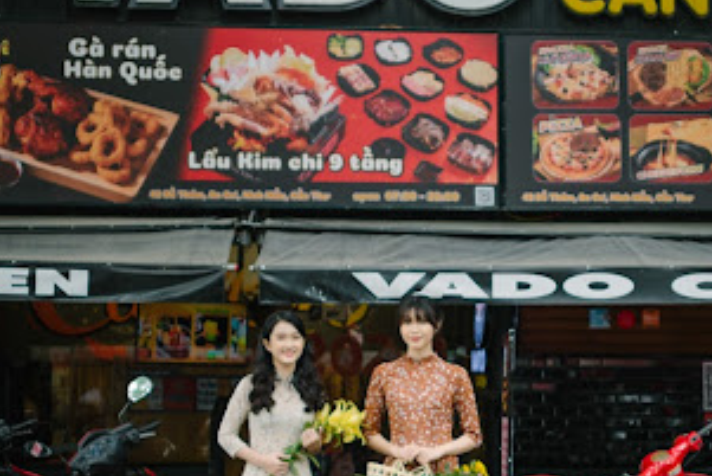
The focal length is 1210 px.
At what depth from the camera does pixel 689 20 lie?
8.91 metres

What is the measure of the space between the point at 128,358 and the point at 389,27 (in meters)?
3.26

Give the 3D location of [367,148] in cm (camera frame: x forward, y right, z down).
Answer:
(871, 9, -63)

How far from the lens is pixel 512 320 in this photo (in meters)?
7.44

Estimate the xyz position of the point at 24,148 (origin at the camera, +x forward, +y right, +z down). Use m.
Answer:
(8.87, -2.28, -0.61)

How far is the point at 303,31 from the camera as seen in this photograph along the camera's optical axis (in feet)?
29.1

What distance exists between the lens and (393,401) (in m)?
6.66

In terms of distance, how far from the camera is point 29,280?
24.3 feet

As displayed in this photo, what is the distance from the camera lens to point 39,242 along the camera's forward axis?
8.03 meters

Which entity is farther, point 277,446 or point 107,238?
point 107,238

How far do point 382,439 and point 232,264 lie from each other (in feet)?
5.47

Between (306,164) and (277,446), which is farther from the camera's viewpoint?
(306,164)

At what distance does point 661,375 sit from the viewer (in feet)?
30.2

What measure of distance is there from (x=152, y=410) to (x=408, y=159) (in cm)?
282

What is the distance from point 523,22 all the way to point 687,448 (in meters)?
3.70

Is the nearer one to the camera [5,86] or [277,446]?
[277,446]

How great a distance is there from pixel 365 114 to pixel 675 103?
88.4 inches

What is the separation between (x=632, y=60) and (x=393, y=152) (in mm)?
1874

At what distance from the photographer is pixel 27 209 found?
29.1 feet

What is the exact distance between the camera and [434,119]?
28.7ft

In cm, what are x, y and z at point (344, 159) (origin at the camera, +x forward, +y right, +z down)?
(869, -7, -54)
